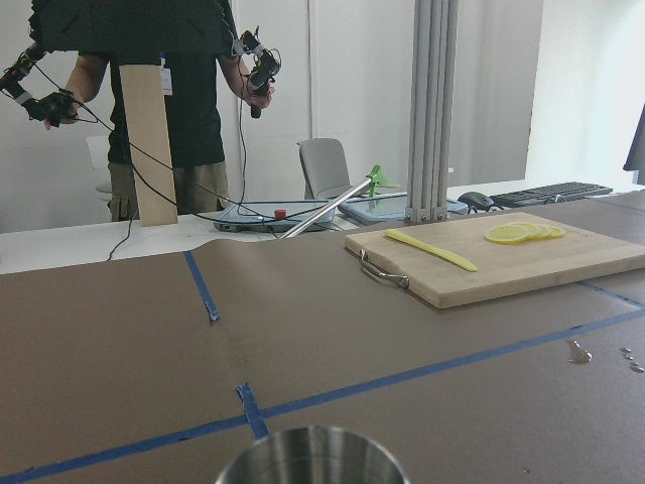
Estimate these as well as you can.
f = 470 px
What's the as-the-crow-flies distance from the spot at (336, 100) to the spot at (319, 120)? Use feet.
0.5 feet
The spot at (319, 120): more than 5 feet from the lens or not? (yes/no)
yes
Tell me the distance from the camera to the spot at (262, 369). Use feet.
1.2 feet
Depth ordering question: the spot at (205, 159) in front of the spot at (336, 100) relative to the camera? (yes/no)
yes
